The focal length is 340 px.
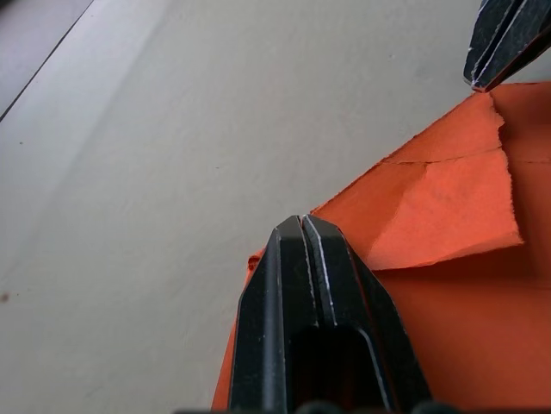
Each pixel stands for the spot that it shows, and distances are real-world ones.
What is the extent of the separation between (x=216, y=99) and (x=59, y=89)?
9.0cm

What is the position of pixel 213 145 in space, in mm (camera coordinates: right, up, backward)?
(-23, 23, -128)

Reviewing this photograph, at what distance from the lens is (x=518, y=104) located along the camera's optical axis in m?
0.105

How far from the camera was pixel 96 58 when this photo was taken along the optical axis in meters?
0.176

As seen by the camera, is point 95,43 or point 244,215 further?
point 95,43

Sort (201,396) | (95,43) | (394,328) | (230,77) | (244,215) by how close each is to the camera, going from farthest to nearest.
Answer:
(95,43) > (230,77) > (244,215) > (201,396) > (394,328)

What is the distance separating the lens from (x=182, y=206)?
0.383 ft

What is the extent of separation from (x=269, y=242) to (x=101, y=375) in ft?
0.200

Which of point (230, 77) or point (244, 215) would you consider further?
point (230, 77)

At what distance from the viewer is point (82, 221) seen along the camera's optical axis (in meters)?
0.122

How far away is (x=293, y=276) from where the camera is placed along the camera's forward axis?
66 millimetres

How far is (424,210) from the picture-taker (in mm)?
94

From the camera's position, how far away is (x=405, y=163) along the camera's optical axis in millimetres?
105

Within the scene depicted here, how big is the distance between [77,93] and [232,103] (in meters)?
0.084

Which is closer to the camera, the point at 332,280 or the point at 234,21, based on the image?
the point at 332,280

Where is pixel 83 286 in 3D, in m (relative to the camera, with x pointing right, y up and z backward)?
(-0.062, -0.026, -0.108)

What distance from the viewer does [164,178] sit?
4.92 inches

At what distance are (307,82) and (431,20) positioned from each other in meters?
0.057

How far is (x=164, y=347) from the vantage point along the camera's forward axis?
9.3 cm

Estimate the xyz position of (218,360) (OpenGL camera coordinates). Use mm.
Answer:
(-15, -40, -87)

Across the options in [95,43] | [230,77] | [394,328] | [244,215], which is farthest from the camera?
[95,43]

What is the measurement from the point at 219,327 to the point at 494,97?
11.2cm

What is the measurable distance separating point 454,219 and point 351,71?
0.240 ft
